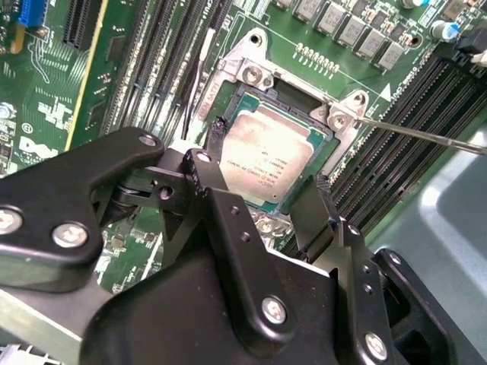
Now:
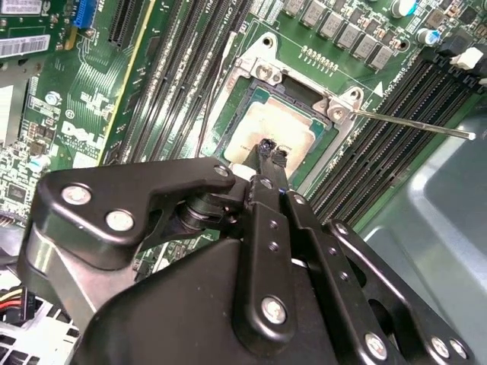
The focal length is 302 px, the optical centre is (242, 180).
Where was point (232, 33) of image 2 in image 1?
[210, 29]
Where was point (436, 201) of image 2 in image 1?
[451, 217]
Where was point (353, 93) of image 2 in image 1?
[357, 98]
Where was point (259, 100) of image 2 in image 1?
[248, 108]
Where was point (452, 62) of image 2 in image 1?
[474, 60]
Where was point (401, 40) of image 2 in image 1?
[413, 35]
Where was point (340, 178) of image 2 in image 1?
[342, 193]
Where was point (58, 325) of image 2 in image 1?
[31, 360]
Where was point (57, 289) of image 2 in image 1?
on the gripper
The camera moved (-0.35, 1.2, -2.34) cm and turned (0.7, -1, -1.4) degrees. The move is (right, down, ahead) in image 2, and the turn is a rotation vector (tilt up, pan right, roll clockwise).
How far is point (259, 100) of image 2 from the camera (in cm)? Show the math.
Same point in image 1: (248, 108)
Lens distortion: small
With the camera's turn undone = (248, 108) rotated by (-0.7, 1, 1.4) degrees = (255, 112)
Parallax in y = 112 - 100 = 12 px
Pixels from centre = 112 - 180 = -68 px
Depth = (focal length × move down - pixels from centre × move ahead) / parallax = (302 × 1.2 - (-68) × (-2.34)) / 12 = (362.4 - 159.12) / 12 = 203.28 / 12 = 16.9 cm
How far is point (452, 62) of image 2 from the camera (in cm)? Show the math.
Same point in image 1: (474, 60)
Lens distortion: small
With the camera's turn undone = (474, 60) rotated by (-0.7, 1, 1.4) degrees = (484, 68)
Parallax in x = 484 - 452 = 32 px
Pixels from centre = 484 - 242 = 242 px
Depth = (focal length × move right - pixels from centre × move ahead) / parallax = (302 × (-0.35) - 242 × (-2.34)) / 32 = (-105.7 - (-566.28)) / 32 = 460.58 / 32 = 14.4 cm
